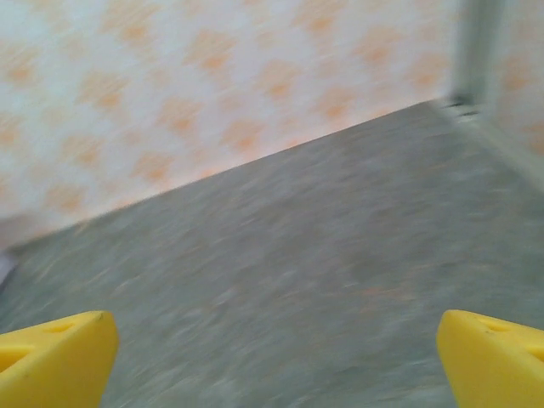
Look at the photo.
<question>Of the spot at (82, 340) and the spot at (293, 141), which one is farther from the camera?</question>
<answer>spot at (293, 141)</answer>
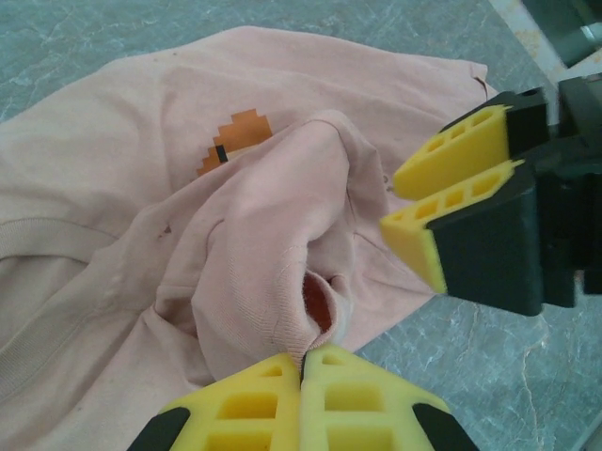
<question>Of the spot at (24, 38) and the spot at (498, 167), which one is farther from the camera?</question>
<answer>spot at (24, 38)</answer>
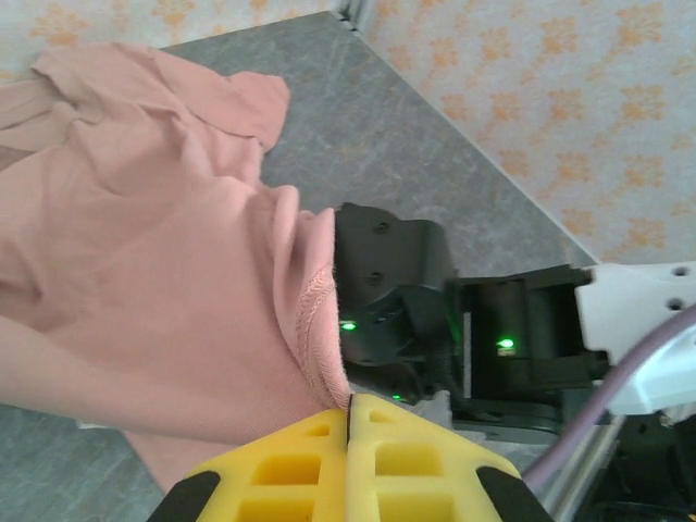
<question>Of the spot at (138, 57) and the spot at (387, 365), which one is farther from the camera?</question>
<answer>spot at (138, 57)</answer>
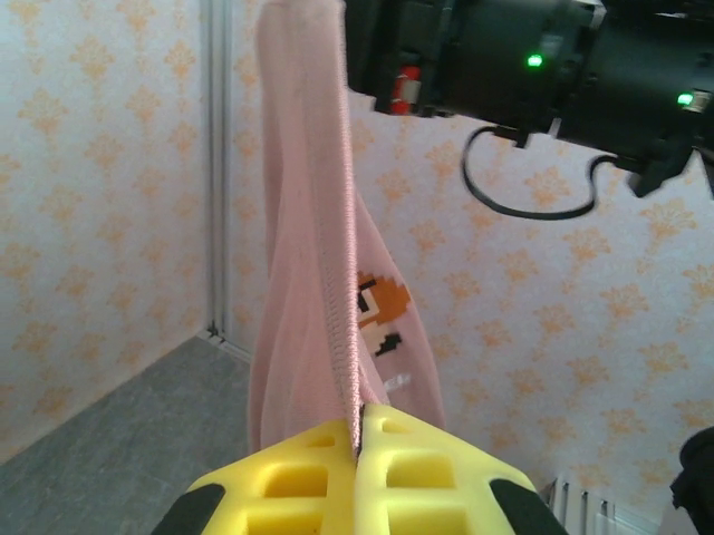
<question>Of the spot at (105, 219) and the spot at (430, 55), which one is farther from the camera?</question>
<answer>spot at (105, 219)</answer>
